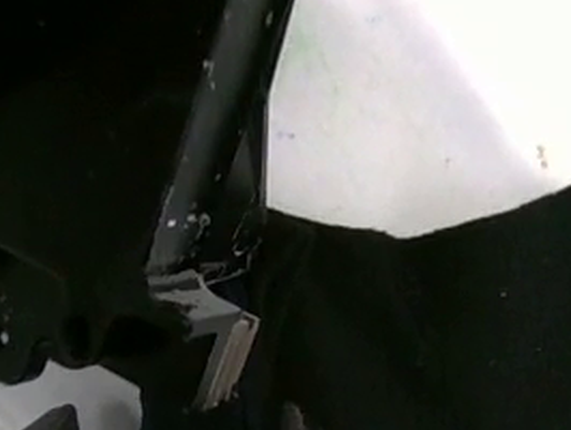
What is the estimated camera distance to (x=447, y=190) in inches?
8.01

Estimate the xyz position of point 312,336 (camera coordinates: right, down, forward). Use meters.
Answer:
(0.006, 0.026, 0.182)

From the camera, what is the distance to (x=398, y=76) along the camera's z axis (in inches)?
8.18

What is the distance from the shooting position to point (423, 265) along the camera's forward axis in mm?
195

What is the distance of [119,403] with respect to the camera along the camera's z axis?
0.562 ft

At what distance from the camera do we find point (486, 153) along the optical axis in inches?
8.22

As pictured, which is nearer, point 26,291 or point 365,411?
point 26,291

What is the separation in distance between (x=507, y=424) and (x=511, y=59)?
0.089 meters

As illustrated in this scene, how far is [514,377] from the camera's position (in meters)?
0.191

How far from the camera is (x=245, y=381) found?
0.165 m

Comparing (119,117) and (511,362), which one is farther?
(511,362)

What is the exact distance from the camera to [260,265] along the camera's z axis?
18.2 cm

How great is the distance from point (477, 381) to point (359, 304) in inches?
1.26

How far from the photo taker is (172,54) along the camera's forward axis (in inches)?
2.85

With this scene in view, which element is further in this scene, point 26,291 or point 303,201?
point 303,201

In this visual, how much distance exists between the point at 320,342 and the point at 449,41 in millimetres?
82

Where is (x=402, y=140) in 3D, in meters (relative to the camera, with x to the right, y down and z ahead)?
(0.027, -0.017, 0.204)

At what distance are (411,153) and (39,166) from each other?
0.137 metres

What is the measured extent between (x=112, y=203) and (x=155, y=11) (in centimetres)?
1.7

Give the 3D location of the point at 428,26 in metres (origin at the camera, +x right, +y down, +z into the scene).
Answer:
(0.034, -0.044, 0.213)

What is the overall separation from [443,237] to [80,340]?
13.2cm
